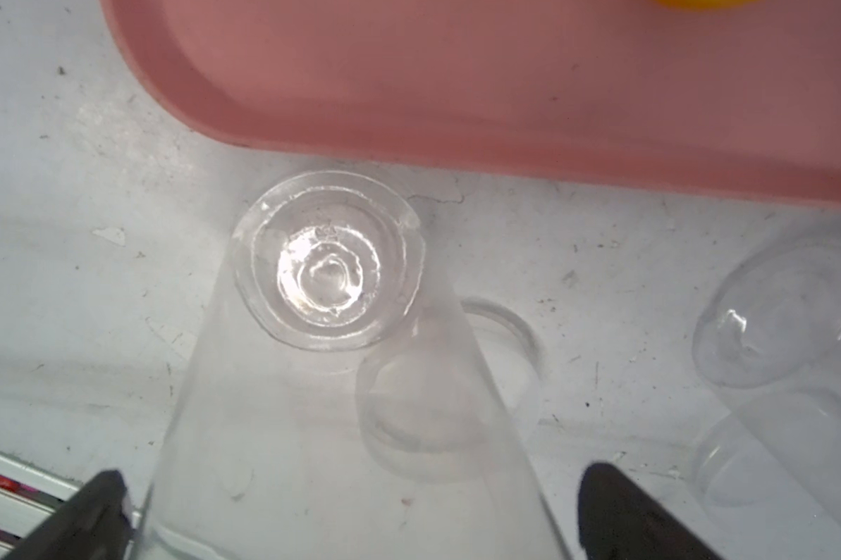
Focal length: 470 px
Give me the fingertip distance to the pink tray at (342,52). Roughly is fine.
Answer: Roughly 10 cm.
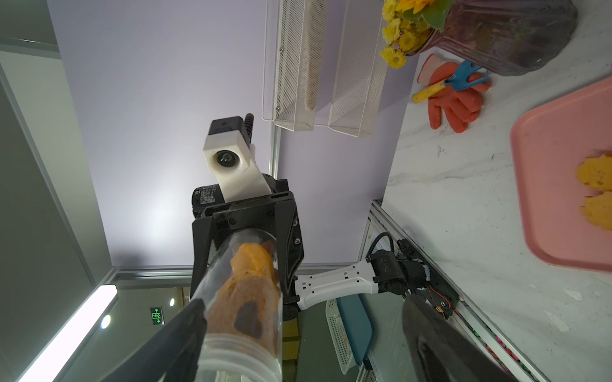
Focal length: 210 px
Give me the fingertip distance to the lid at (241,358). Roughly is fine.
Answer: Roughly 4 cm.
